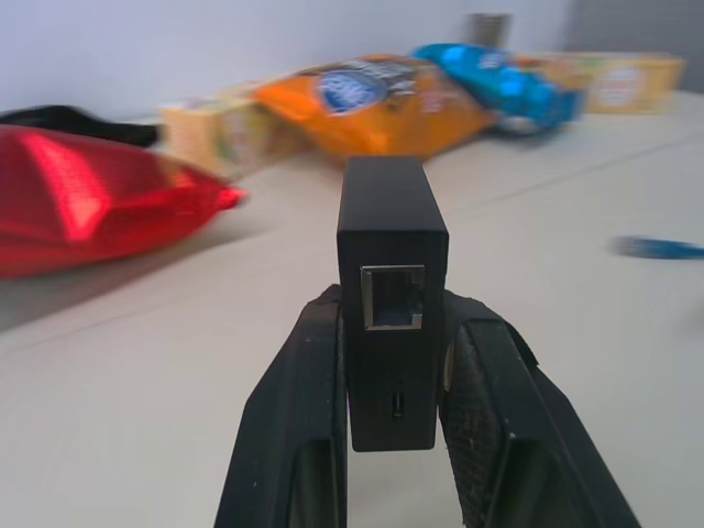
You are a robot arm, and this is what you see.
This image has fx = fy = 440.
(1) Which one is closer up, the box at [393, 296] or the surface at [163, 264]?
Solution: The box at [393, 296].
(2) Is the surface at [372, 375] further away from the camera than the surface at [57, 356]?
Solution: No.
(3) What's the camera's distance to the surface at [227, 259] in centimetres?
Solution: 27.3 cm.
(4) How much further from the camera does the surface at [143, 286] appear to be than the surface at [435, 272] in centimetres?
Solution: 17.5 cm.
(5) I need to know if the surface at [207, 206] is closer than 12 cm to the camera.
Solution: No.
